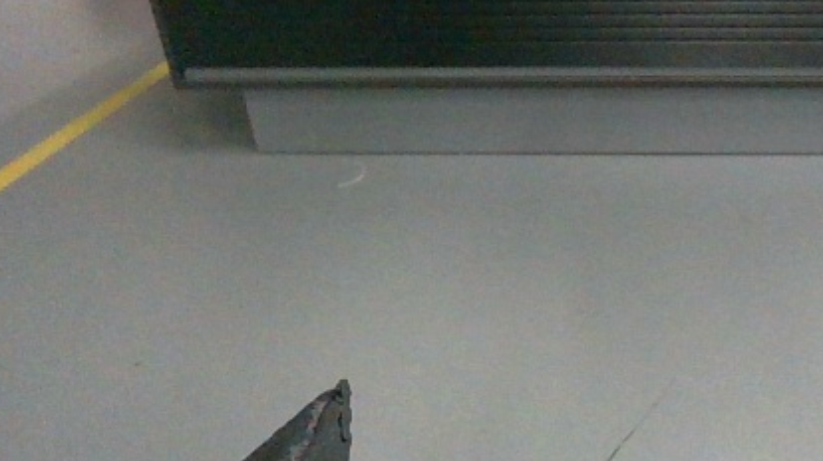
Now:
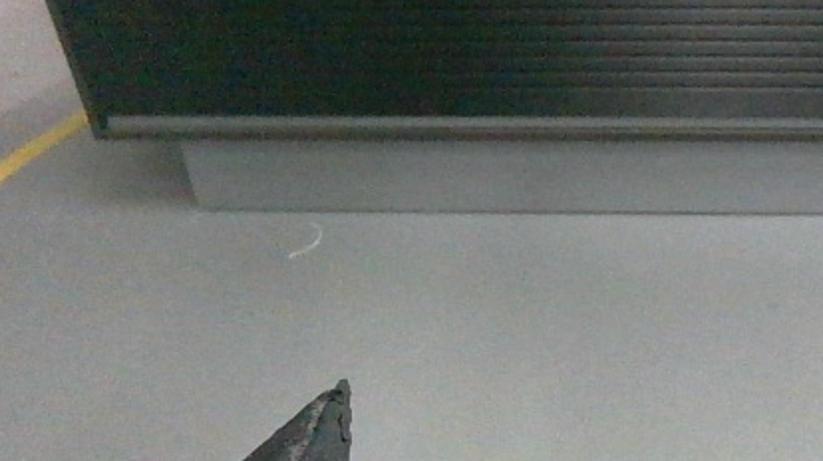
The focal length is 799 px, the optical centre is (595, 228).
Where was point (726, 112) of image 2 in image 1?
[709, 61]
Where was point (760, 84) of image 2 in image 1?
[737, 37]
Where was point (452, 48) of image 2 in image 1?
[480, 8]
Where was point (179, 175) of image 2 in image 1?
[243, 122]
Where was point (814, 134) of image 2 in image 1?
[783, 80]
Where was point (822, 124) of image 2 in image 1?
[790, 71]
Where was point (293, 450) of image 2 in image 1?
on the gripper
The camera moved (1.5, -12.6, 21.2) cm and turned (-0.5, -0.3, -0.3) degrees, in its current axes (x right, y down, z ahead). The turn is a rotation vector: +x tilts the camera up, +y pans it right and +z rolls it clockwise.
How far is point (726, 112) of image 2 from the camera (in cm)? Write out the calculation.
In image 1: (709, 61)
Lens distortion: small
With the camera's turn undone = (709, 61) rotated by (0.5, 0.3, 0.3) degrees = (714, 54)
Parallax in y = 54 - 112 = -58 px
Pixels from centre = 54 - 228 = -174 px
Depth = (focal length * move down - pixels from centre * move ahead) / parallax = (799 * (-12.6) - (-174) * 21.2) / (-58) = (-10067.4 - (-3688.8)) / (-58) = -6378.6 / (-58) = 110.0 cm
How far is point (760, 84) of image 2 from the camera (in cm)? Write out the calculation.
In image 1: (737, 37)
Lens distortion: small
With the camera's turn undone = (737, 37) rotated by (0.5, 0.3, 0.3) degrees = (743, 30)
Parallax in y = 30 - 84 = -54 px
Pixels from centre = 30 - 228 = -198 px
Depth = (focal length * move down - pixels from centre * move ahead) / parallax = (799 * (-12.6) - (-198) * 21.2) / (-54) = (-10067.4 - (-4197.6)) / (-54) = -5869.8 / (-54) = 108.7 cm
